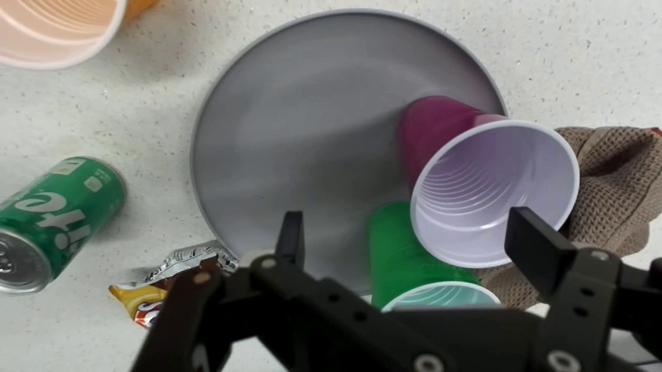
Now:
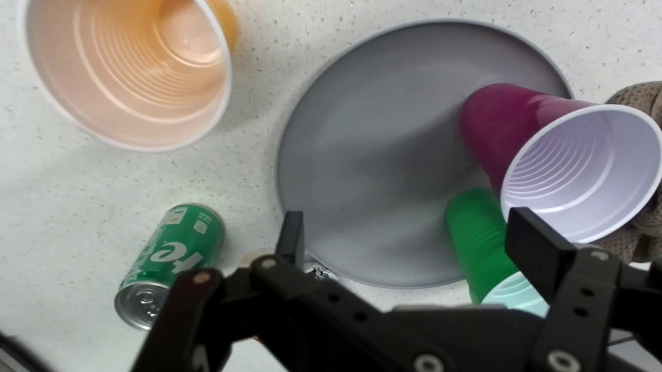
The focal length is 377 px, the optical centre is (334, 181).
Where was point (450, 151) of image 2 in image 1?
[383, 156]
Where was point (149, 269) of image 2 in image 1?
[11, 217]
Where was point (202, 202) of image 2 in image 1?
[105, 159]
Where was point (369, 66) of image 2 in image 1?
[313, 47]
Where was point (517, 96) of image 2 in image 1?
[456, 110]
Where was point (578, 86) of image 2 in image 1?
[517, 116]
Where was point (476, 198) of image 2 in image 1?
[400, 210]
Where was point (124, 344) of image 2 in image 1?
out of view
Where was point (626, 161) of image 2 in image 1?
[543, 191]
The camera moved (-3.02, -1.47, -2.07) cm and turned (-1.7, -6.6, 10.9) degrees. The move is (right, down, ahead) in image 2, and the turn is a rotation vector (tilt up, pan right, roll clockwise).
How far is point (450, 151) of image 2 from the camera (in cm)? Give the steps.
In image 1: (383, 156)
Lens distortion: small
With the camera's turn undone = (383, 156) rotated by (1.7, 6.6, -10.9) degrees = (421, 131)
Shift in x = 421 - 450 = -29 px
Pixels from centre = 421 - 334 = 87 px
Depth = (focal length × move right - pixels from centre × move ahead) / shift = (377 × (-3.02) - 87 × (-2.07)) / (-29) = (-1138.54 - (-180.09)) / (-29) = -958.45 / (-29) = 33.1 cm
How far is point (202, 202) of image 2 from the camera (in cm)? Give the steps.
In image 1: (105, 159)
Lens distortion: small
With the camera's turn undone = (105, 159) rotated by (1.7, 6.6, -10.9) degrees = (159, 187)
Shift in x = 159 - 202 = -43 px
Pixels from centre = 159 - 334 = -175 px
Depth = (focal length × move right - pixels from centre × move ahead) / shift = (377 × (-3.02) - (-175) × (-2.07)) / (-43) = (-1138.54 - 362.25) / (-43) = -1500.79 / (-43) = 34.9 cm
